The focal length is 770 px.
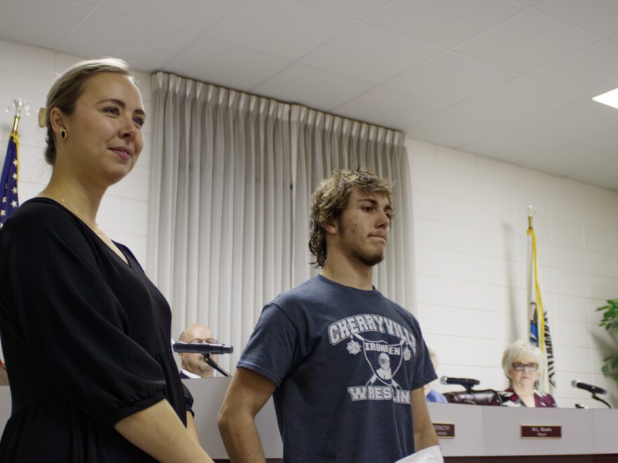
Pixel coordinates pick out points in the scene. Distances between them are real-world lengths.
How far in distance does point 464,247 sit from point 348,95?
5.74ft

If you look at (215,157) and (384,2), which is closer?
(384,2)

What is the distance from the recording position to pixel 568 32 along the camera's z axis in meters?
4.35

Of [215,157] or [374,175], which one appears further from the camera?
[215,157]

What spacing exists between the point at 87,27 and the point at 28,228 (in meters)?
3.62

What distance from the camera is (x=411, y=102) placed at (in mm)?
5323

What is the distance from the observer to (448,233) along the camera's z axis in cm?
612

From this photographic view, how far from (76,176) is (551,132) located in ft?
17.3

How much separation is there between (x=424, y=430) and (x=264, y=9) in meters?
2.80

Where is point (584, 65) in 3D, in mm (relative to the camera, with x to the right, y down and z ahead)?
(1706, -1029, 4745)

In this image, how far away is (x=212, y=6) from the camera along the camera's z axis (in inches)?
160

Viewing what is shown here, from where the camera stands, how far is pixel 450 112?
5.50m

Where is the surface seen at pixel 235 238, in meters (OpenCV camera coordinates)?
(-0.47, 0.04, 4.96)

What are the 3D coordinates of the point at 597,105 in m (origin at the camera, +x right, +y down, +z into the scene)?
(2.02, -0.88, 5.35)

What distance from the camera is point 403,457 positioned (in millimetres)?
1700

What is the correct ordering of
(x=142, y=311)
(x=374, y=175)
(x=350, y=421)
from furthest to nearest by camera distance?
(x=374, y=175) → (x=350, y=421) → (x=142, y=311)

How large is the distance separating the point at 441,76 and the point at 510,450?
3.01 m

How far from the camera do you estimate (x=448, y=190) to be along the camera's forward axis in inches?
244

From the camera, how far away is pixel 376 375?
1.73 meters

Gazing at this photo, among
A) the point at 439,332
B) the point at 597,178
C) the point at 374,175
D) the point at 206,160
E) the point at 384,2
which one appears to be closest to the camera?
the point at 374,175

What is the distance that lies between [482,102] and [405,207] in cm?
98

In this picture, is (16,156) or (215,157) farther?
(215,157)

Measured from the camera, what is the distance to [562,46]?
4507mm
